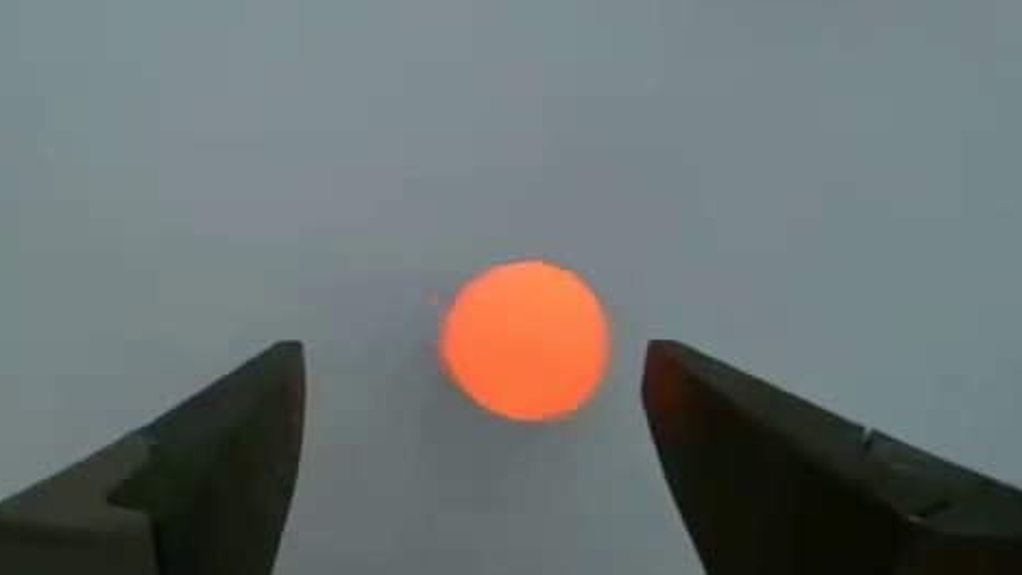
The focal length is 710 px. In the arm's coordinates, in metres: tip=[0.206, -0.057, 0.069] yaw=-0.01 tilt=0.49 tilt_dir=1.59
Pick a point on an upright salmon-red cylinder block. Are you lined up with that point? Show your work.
Upright salmon-red cylinder block: pixel (524, 340)
Going straight down, the gripper lands at: (466, 362)
Gap right in the image ≈ 0.011 m
Gap up in the image ≈ 0.004 m
Image right, in the arm's axes = (cos(yaw), sin(yaw)) = (cos(-0.01), sin(-0.01)) = (1.000, -0.010)
Image up, in the arm's axes = (-sin(yaw), cos(yaw)) = (0.010, 1.000)
Move = gap right × image right + gap up × image up = 0.011 × (1.000, -0.010) + 0.004 × (0.010, 1.000) = (0.011, 0.004) m
Target = tip + move = (0.206, -0.057) + (0.011, 0.004) = (0.217, -0.053) m
Length of the move = √(0.011² + 0.004²) = 0.012 m
Lined up (within 0.02 m)? 0.012 < 0.02, so yes
